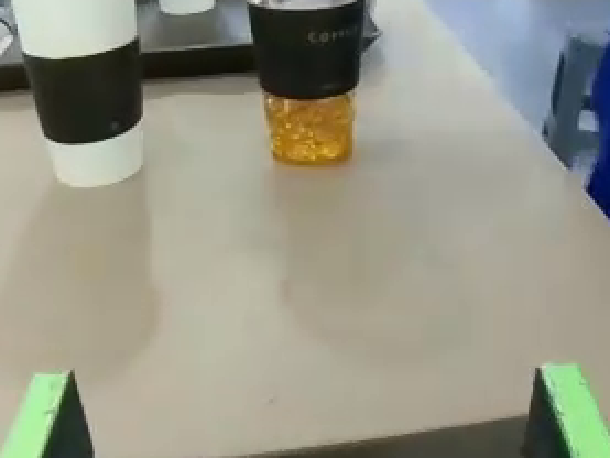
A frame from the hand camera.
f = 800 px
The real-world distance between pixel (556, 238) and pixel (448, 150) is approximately 12.7 cm.
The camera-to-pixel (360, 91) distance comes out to 63.7 cm.
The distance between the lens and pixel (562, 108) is 229.7 cm.
